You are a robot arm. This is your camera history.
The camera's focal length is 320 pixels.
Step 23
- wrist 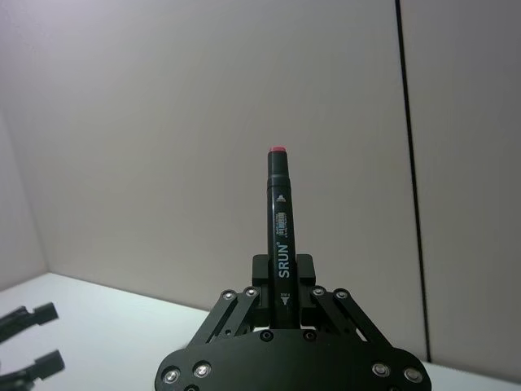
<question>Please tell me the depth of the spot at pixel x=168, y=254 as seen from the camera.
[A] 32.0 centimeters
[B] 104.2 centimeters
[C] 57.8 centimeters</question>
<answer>[C]</answer>
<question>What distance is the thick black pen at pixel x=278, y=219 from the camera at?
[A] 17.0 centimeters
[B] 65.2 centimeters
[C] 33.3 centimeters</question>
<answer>[A]</answer>
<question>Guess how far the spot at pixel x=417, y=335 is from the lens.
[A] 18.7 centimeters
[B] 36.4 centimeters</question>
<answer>[B]</answer>
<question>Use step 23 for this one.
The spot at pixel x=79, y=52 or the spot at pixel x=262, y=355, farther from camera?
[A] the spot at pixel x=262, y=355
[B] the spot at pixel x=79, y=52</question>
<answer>[B]</answer>
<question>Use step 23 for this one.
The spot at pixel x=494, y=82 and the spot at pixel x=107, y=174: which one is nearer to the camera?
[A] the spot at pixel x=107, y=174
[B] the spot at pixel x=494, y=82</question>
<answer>[B]</answer>
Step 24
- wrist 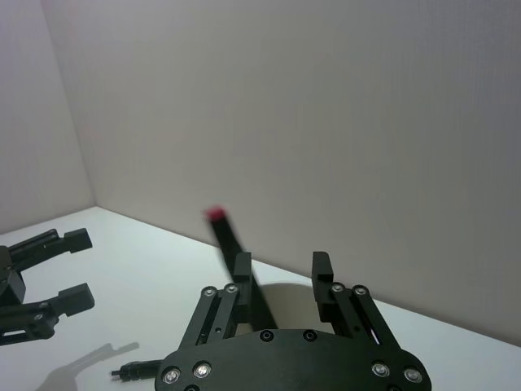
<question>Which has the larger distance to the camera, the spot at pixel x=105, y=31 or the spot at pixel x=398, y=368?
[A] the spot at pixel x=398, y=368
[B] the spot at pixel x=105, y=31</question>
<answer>[B]</answer>
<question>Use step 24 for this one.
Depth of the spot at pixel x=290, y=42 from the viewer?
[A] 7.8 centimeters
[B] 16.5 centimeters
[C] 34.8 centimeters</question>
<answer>[C]</answer>
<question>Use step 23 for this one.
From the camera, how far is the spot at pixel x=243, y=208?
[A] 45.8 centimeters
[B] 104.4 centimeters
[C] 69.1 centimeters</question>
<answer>[A]</answer>
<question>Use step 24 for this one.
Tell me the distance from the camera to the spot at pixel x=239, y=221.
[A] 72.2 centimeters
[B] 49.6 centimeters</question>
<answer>[B]</answer>
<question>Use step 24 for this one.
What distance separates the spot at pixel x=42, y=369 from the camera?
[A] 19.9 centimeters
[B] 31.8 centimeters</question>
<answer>[B]</answer>
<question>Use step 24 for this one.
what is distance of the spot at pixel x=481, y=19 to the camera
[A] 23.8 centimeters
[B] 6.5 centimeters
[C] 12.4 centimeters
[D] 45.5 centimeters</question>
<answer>[A]</answer>
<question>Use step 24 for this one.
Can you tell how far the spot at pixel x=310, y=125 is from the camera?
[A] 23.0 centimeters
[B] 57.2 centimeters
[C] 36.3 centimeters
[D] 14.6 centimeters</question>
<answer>[C]</answer>
